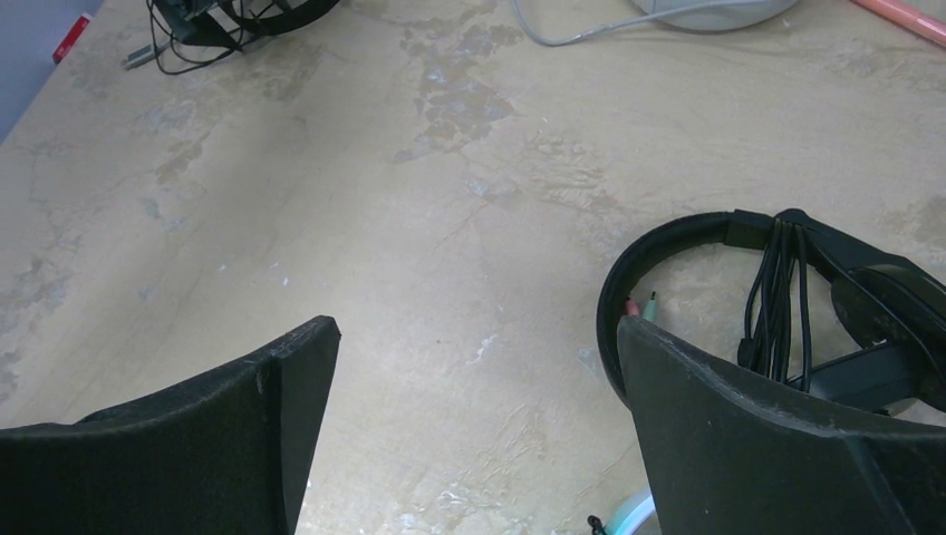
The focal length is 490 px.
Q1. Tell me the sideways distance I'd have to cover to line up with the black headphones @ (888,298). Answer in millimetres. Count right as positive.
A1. +216

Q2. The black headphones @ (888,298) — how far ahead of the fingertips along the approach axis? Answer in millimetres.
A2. 66

